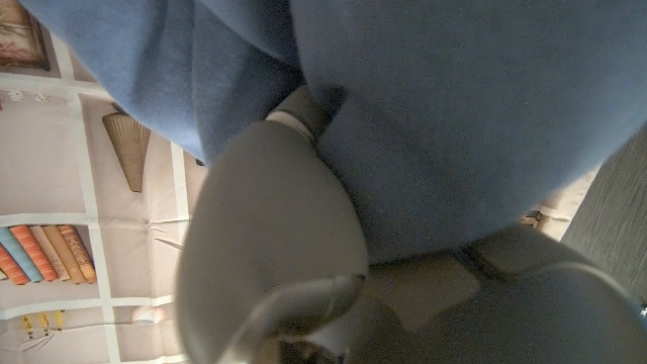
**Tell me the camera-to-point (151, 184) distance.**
399 mm

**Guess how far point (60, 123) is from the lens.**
359 mm

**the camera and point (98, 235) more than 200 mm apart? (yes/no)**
yes

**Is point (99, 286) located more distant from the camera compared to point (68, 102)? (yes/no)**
yes

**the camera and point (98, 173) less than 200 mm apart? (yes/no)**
no

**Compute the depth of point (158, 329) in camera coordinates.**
472 mm

